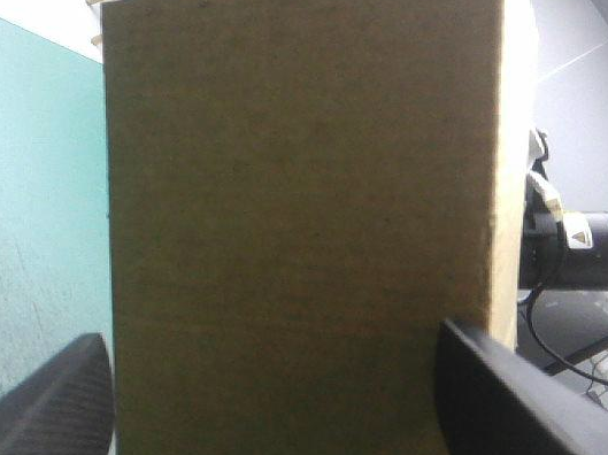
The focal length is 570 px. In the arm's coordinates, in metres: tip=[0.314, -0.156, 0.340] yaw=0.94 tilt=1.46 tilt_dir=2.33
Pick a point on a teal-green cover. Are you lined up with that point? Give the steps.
Teal-green cover: pixel (7, 264)
Where the gripper would land if it went straight down: left of the picture
Error right in the picture: about 0.046 m
Error up in the picture: about 0.298 m
Picture right, in the arm's axes = (cos(yaw), sin(yaw)) = (cos(0.94), sin(0.94)) = (0.590, 0.808)
Picture up, in the arm's axes = (-sin(yaw), cos(yaw)) = (-0.808, 0.590)
Move = error right * picture right + error up * picture up = 0.046 * (0.590, 0.808) + 0.298 * (-0.808, 0.590) = (-0.214, 0.213) m
Goal = tip + move = (0.314, -0.156) + (-0.214, 0.213) = (0.100, 0.057) m
Distance to move = sqrt((-0.214)^2 + 0.213^2) = 0.302 m
Lined up (within 0.02 m)? 0.302 >= 0.02, so no
